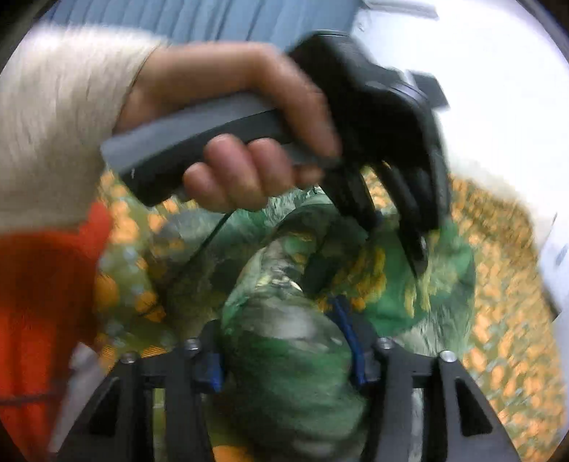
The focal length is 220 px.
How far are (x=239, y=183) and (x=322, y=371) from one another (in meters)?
0.08

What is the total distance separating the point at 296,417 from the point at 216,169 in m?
0.10

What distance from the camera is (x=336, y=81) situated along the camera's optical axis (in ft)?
0.24

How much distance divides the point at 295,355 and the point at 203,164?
80mm

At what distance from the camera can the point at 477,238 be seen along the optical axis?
0.67m

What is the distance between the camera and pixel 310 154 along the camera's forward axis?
0.09 m

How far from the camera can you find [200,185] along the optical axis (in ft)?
0.27

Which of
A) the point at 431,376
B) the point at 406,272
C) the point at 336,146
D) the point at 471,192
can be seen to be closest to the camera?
the point at 431,376

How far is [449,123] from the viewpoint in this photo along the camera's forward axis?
122.1 cm

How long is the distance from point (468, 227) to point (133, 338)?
1088mm

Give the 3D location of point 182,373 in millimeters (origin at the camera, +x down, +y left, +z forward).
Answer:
(48, 35, 59)

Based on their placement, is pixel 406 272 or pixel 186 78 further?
pixel 406 272

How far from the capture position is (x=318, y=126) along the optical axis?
0.277 ft

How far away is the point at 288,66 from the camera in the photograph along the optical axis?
0.07 metres

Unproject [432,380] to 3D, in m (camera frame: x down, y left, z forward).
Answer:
(0.056, -0.057, 0.057)

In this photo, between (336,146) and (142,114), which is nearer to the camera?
(142,114)

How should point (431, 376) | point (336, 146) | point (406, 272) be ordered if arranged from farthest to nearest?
point (406, 272), point (336, 146), point (431, 376)

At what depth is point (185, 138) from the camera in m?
0.07

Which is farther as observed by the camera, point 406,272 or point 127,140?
point 406,272

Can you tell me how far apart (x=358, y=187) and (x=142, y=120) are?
13.6 cm

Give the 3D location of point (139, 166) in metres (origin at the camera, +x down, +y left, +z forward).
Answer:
(-0.025, 0.053, 0.068)

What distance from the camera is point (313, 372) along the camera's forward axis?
0.07 m
